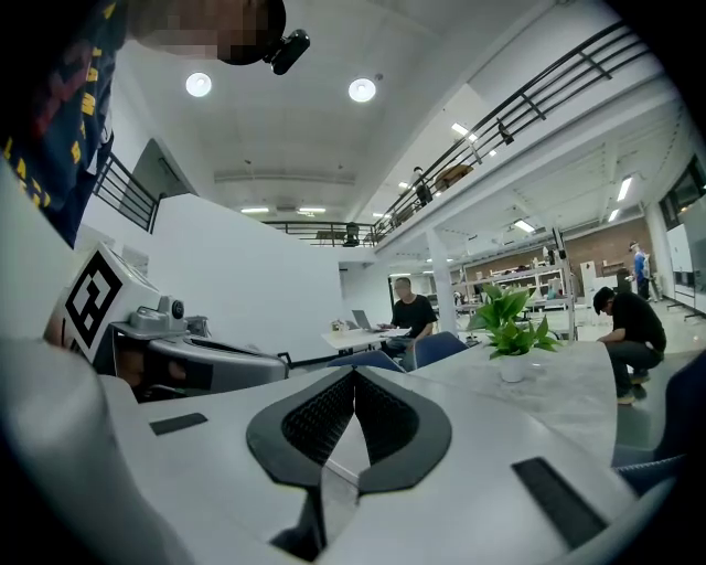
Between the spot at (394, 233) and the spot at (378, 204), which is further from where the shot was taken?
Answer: the spot at (378, 204)
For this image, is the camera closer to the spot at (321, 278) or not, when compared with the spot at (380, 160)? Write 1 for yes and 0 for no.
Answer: 1
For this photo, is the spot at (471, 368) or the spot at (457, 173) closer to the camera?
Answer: the spot at (471, 368)
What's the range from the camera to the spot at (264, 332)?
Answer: approximately 2.70 meters
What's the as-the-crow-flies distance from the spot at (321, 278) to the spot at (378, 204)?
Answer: approximately 5.95 meters
